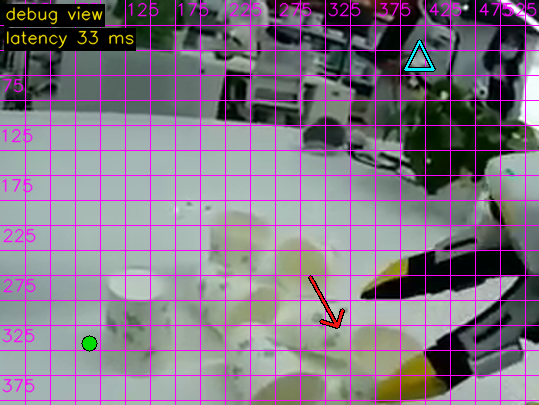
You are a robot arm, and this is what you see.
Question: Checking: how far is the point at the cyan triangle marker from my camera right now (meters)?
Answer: about 1.60 metres

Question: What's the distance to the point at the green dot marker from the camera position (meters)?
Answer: about 0.35 metres

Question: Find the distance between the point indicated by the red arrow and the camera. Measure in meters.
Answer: about 0.38 metres

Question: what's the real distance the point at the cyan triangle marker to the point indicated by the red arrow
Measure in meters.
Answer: about 1.57 metres

